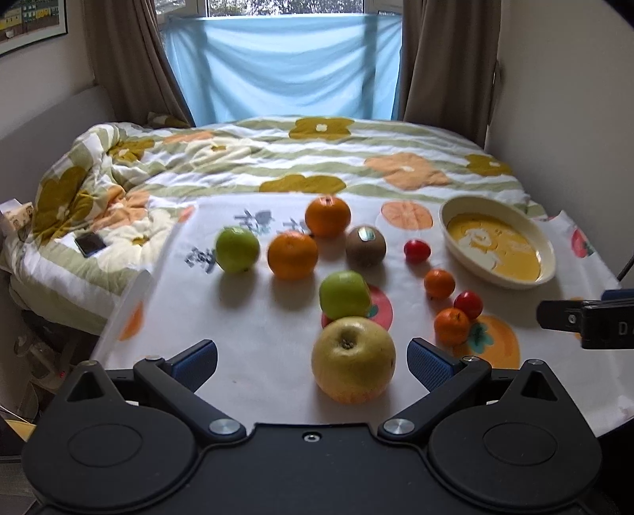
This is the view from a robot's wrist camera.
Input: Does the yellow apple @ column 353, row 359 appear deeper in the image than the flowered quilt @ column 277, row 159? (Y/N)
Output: N
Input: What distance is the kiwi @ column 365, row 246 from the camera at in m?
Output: 0.337 m
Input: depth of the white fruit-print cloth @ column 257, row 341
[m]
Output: 0.288 m
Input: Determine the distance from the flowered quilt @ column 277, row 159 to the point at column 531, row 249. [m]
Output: 0.877 m
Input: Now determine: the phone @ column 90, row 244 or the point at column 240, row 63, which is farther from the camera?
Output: The point at column 240, row 63
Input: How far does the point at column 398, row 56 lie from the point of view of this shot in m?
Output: 1.247 m
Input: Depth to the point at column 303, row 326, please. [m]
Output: 0.301 m
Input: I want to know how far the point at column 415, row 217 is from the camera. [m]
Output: 0.434 m
